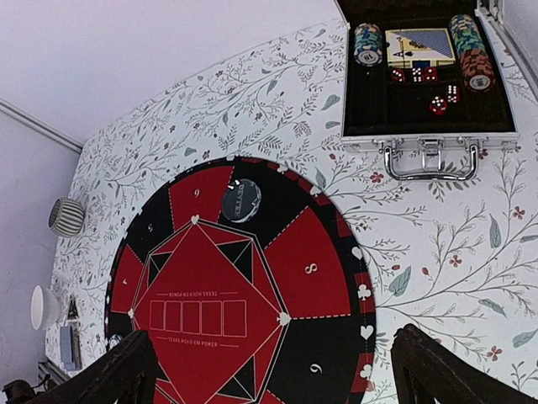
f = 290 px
Does the hand have to go higher or lower in its camera image to point at the open case at pixel (428, 140)?
1: down 2: up
-> 2: up
What's the distance to the open case at pixel (428, 140) from the camera position?
1: 15.8 cm 2: 26.1 cm
-> 2: 26.1 cm
I need to line up with the open case at pixel (428, 140). How far sideways?
1: right: 16.3 cm 2: left: 16.3 cm
-> 1: right: 16.3 cm
